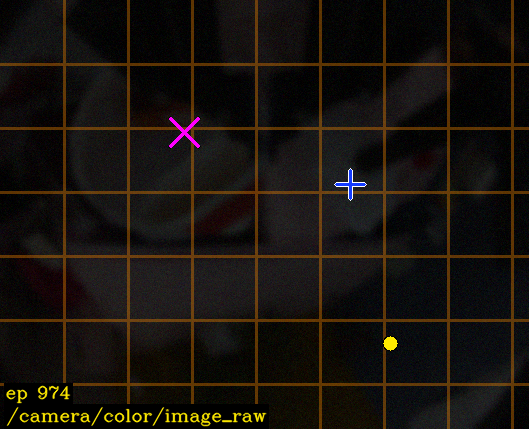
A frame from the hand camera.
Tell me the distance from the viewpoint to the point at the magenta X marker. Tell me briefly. I'd say 374 millimeters.
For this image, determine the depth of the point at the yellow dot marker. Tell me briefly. Its depth is about 845 millimeters.
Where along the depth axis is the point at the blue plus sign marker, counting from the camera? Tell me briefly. The camera is 164 millimeters from the point at the blue plus sign marker.
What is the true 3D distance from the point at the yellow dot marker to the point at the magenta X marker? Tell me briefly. The distance is about 1412 millimeters.
